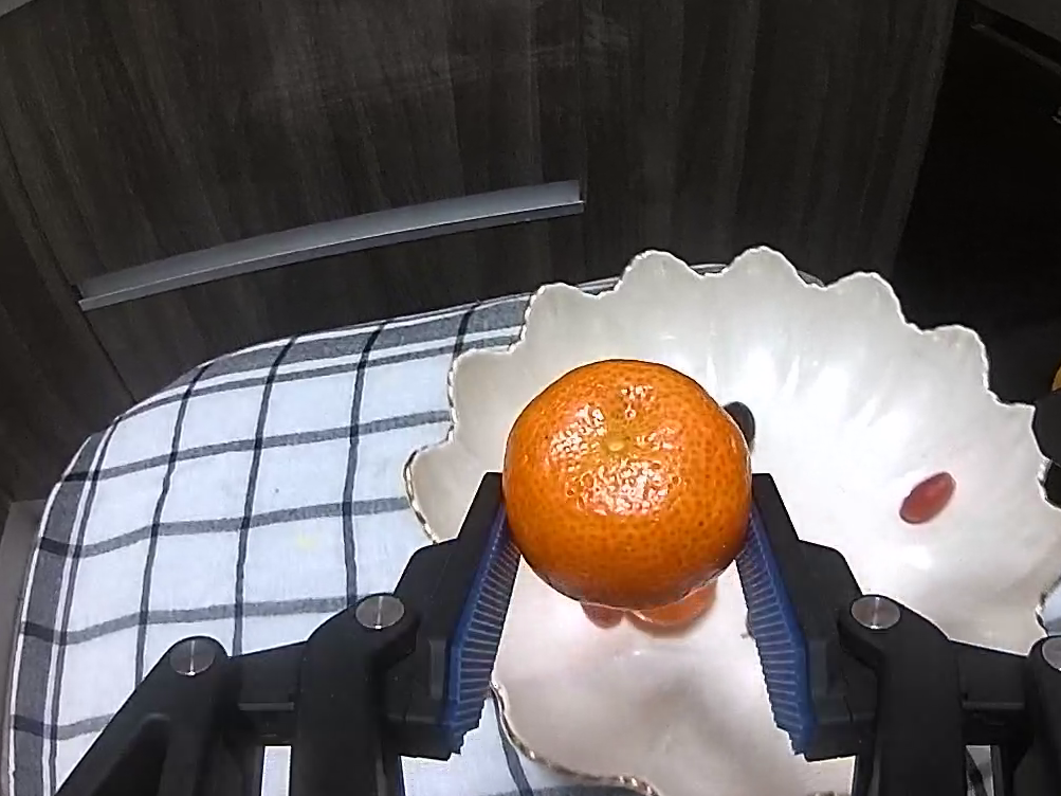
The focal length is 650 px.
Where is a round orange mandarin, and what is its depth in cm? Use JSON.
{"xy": [627, 484], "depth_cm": 9.7}
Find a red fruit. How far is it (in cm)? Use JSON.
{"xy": [928, 498], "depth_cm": 28.4}
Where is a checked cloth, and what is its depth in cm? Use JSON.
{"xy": [209, 506], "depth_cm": 29.7}
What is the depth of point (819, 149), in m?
0.70
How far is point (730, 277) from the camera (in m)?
0.36
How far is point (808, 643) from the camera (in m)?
0.07
